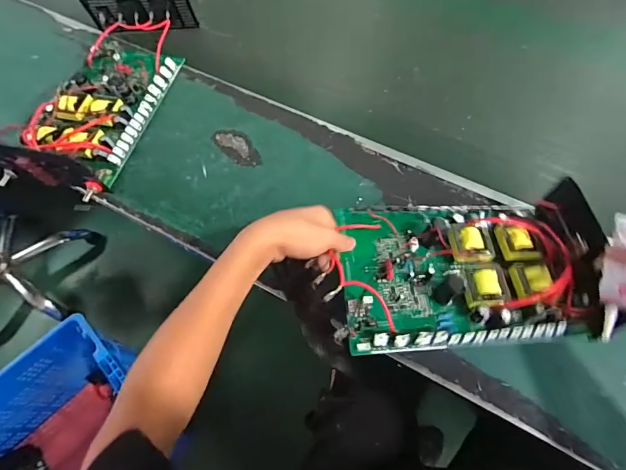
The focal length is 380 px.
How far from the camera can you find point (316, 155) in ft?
2.02

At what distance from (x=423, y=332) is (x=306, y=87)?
0.84 metres

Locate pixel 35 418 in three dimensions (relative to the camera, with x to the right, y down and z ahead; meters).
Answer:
(-0.789, 0.525, 1.157)

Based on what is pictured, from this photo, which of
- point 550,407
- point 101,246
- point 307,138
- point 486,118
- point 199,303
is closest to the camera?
point 199,303

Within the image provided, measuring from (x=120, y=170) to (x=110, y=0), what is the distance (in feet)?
1.14

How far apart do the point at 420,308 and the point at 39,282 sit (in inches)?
56.55

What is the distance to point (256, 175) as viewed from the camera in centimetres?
61.5

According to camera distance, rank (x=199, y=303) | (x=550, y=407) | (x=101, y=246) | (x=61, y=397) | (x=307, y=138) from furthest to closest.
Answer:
1. (x=101, y=246)
2. (x=61, y=397)
3. (x=307, y=138)
4. (x=550, y=407)
5. (x=199, y=303)

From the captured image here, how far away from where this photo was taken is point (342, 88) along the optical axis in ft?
3.27

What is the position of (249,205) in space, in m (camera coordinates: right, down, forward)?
(-0.096, -0.045, 0.594)

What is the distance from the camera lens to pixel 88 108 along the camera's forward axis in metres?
0.66

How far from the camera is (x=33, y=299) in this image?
1315 millimetres

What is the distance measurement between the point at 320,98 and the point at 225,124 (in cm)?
45.1

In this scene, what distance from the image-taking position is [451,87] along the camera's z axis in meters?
0.79

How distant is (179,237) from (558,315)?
0.51m

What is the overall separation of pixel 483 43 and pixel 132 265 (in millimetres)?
1366

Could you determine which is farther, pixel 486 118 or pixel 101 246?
pixel 101 246

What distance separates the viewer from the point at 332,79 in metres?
1.01

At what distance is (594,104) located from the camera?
0.49m

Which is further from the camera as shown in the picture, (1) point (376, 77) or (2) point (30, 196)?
(2) point (30, 196)

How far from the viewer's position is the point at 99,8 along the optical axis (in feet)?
2.41

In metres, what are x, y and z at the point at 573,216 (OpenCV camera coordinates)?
(0.314, -0.022, 0.431)
